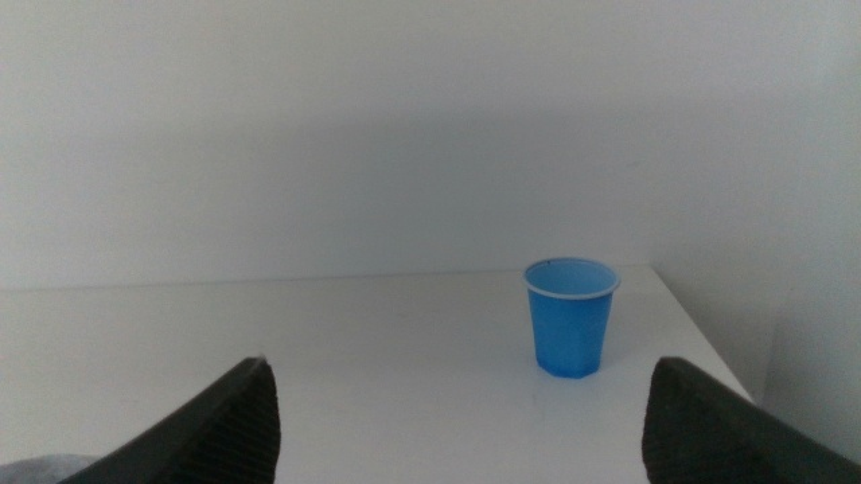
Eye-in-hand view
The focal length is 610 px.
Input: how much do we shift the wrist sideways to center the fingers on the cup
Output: 106 millimetres to the right
